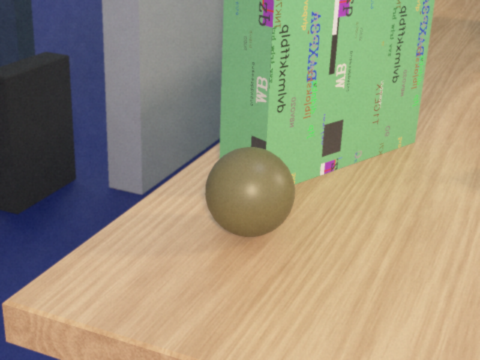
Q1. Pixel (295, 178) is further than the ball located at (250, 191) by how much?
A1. 0.12 metres

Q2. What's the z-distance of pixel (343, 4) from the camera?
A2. 0.56 metres

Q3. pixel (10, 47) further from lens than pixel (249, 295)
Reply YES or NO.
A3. YES

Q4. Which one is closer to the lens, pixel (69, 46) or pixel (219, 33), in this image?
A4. pixel (219, 33)

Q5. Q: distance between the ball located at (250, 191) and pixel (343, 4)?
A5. 0.18 metres

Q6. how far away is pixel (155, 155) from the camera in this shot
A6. 2.36 metres

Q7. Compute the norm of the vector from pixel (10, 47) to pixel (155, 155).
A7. 1.16 metres

